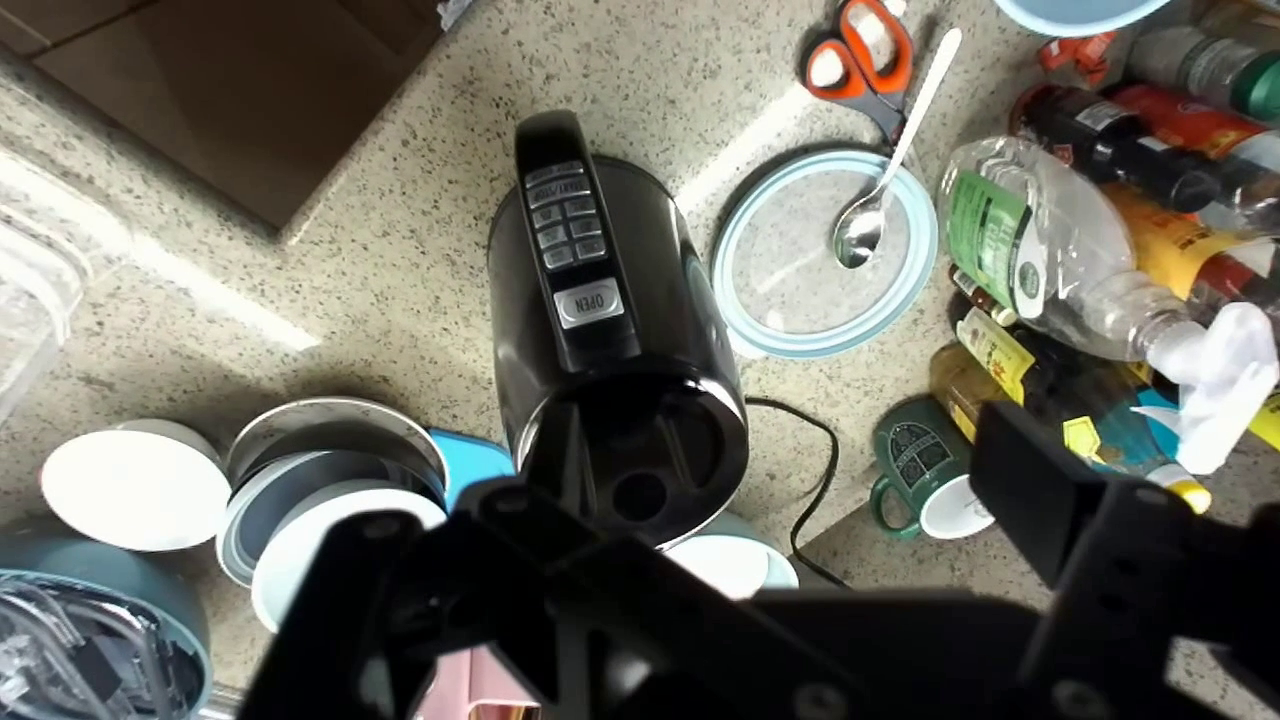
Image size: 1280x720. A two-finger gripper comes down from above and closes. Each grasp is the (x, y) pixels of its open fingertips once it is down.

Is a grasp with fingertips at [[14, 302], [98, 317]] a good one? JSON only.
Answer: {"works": true}

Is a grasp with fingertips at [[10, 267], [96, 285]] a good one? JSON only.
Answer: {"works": false, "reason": "misses"}

